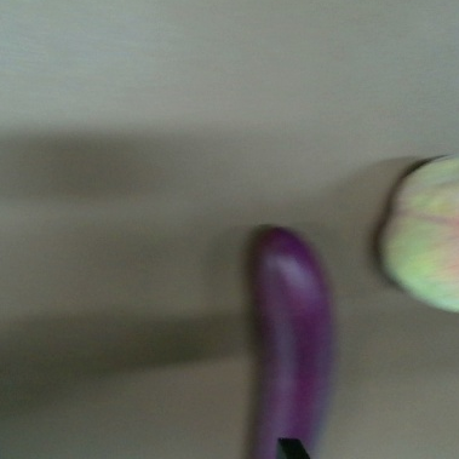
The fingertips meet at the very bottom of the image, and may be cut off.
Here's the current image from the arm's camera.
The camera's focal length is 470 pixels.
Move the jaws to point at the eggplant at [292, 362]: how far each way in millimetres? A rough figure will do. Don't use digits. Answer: seventy-three millimetres right; nine millimetres up
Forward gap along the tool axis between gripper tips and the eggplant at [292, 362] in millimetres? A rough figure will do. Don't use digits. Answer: seventy-five millimetres
